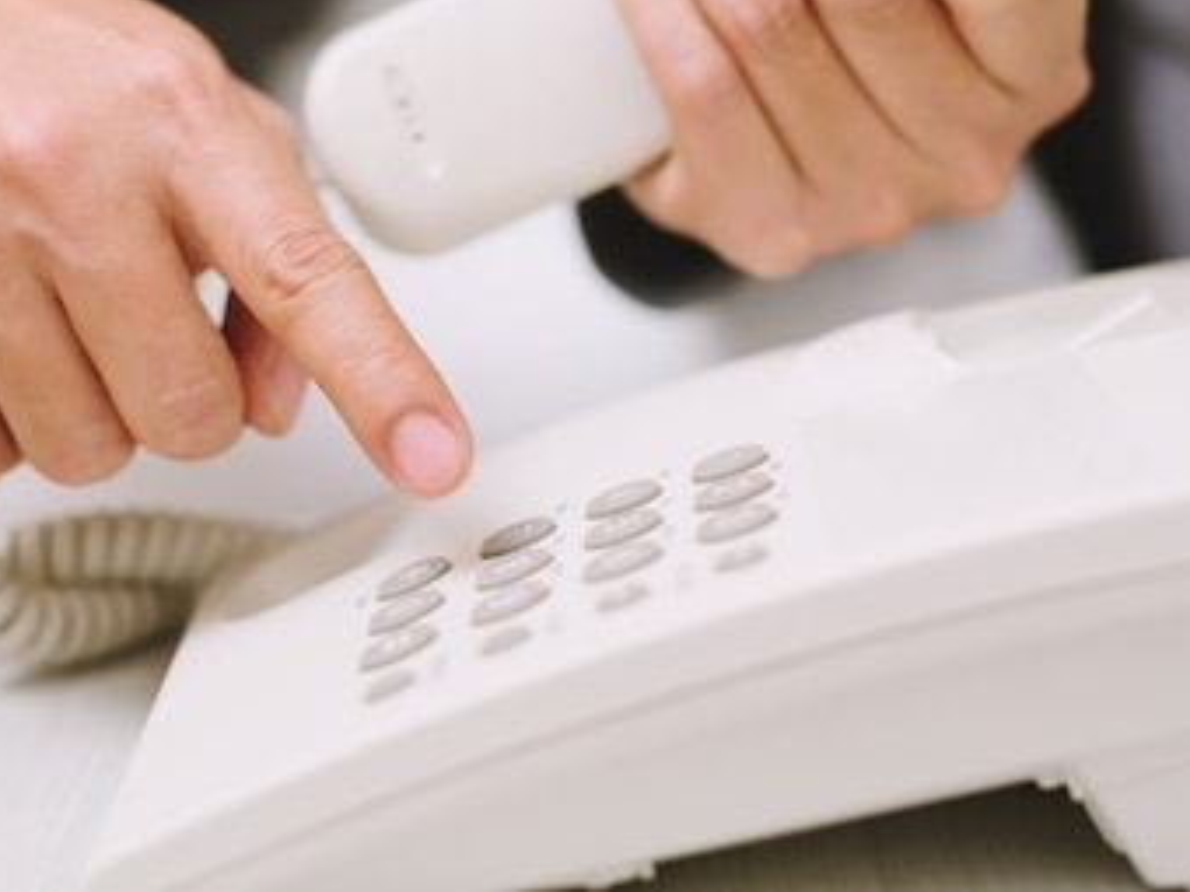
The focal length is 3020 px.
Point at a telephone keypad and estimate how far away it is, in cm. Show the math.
Pixel: (600, 561)
Edge pixels: (362, 652), (775, 480)
Size in pixels = √((775 - 362)² + (652 - 480)²) = 447 px
Physical size ≈ 7.5 cm
Depth = focal length · physical size / size in pixels = 3020 · 7.5 / 447 = 50.7 cm
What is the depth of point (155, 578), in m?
0.611
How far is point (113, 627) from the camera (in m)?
0.607
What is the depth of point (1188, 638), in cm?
47.7
